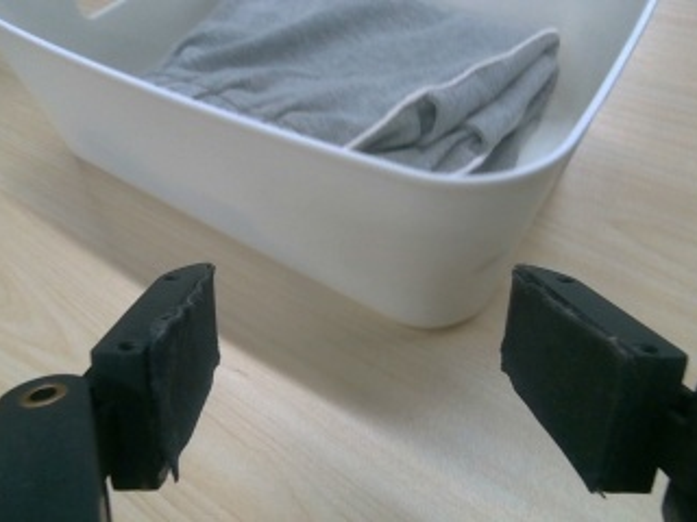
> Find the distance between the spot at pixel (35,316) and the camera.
Approx. 21 centimeters
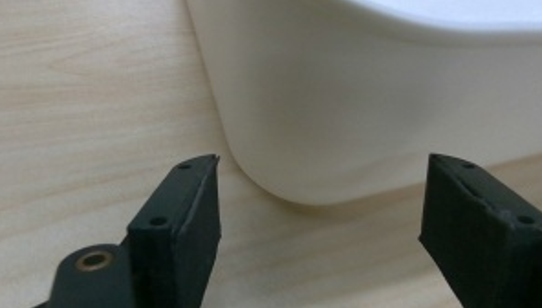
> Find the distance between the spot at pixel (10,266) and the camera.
Approx. 13 centimeters
